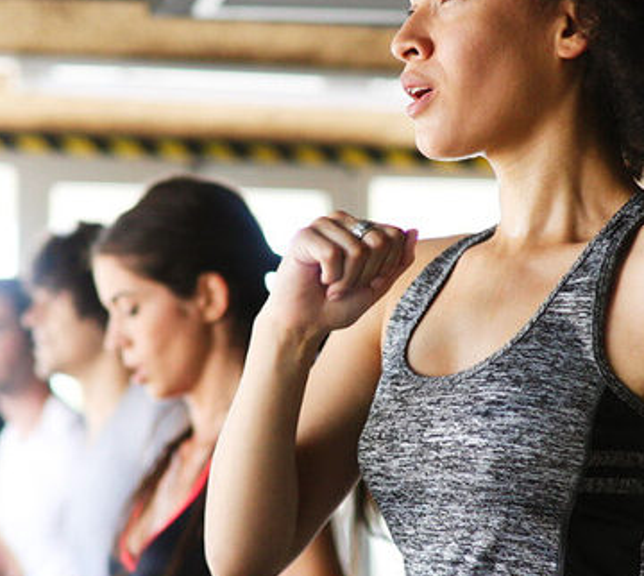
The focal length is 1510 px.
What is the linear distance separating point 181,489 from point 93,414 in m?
1.73

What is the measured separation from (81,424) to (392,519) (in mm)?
2908

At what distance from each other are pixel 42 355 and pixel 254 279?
162 cm

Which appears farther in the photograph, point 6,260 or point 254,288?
point 6,260

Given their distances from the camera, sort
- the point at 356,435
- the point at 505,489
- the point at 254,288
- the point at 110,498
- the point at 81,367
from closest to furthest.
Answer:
the point at 505,489
the point at 356,435
the point at 254,288
the point at 110,498
the point at 81,367

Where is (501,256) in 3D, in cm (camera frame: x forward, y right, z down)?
(127, 15, -3)

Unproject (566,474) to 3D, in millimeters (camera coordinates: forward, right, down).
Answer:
(1086, 177, 135)

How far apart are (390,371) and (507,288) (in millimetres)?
117

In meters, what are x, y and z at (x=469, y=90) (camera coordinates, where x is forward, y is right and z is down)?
(1.24, 0.12, -0.16)

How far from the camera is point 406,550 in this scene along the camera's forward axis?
1.20 metres

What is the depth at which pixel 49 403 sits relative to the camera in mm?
4169

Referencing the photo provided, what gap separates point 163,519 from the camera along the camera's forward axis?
2172mm

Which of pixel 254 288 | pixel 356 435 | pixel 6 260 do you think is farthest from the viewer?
pixel 6 260

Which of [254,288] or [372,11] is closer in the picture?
[254,288]

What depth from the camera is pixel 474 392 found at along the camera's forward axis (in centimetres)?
114

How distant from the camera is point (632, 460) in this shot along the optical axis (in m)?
1.10

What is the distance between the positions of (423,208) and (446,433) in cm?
663

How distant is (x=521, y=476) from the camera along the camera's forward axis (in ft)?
3.61

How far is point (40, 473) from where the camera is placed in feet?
12.7

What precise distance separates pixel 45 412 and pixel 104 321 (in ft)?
1.58

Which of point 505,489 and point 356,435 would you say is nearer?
point 505,489

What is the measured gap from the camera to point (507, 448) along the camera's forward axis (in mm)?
1107

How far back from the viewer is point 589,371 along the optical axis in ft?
3.63
